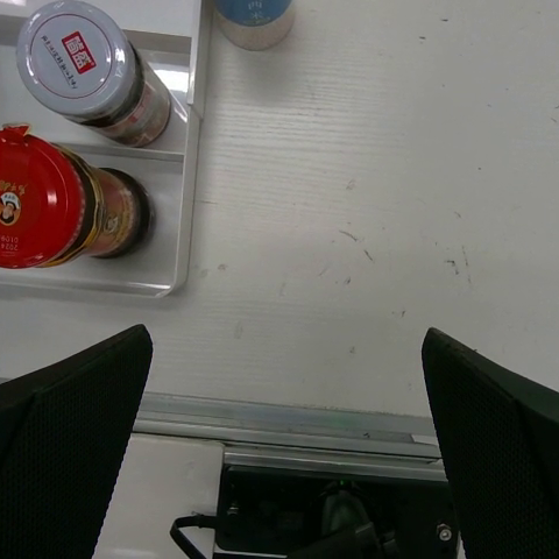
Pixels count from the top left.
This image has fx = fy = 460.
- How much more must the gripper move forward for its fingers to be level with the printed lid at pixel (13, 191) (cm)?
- Approx. 8.8cm
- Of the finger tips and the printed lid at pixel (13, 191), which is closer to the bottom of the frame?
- The finger tips
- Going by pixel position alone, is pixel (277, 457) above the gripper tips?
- No
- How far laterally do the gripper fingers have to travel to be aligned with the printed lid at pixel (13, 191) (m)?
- 0.132m left
